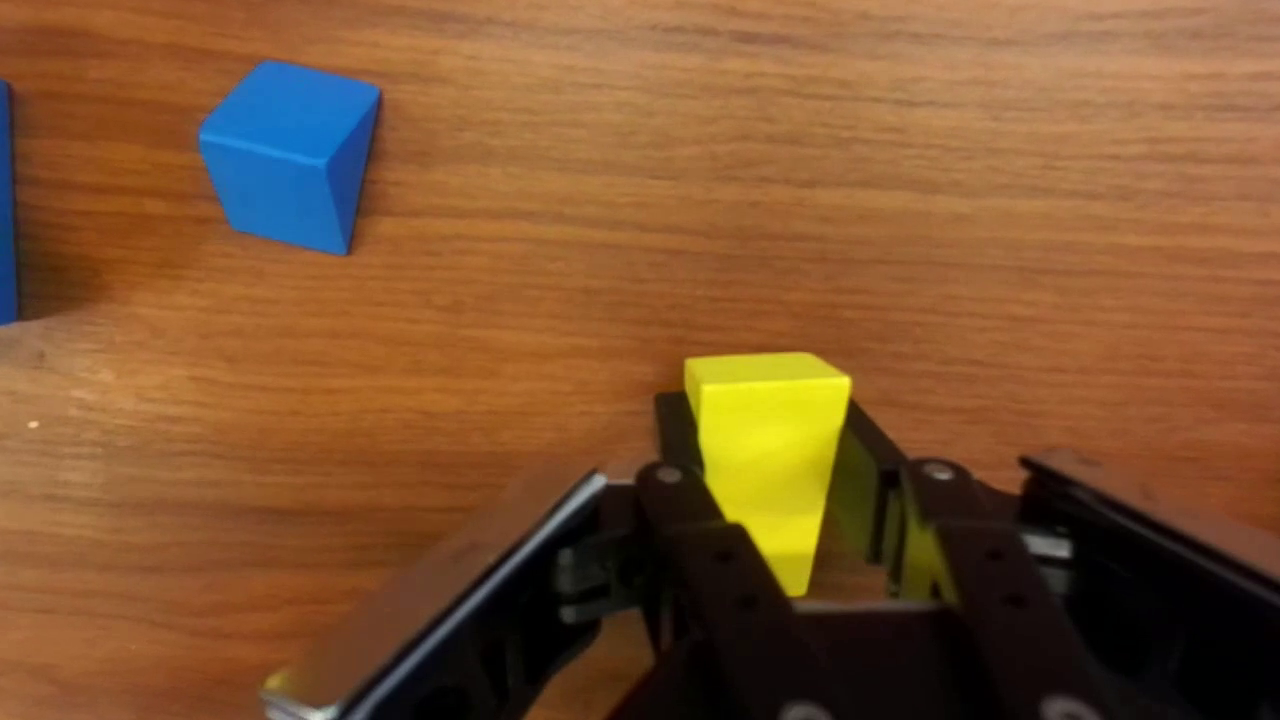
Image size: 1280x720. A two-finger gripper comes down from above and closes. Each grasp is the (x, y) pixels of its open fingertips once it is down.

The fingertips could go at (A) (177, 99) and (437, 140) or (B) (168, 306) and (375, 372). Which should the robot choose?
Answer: A

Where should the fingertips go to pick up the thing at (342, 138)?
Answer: [[192, 131], [410, 185]]

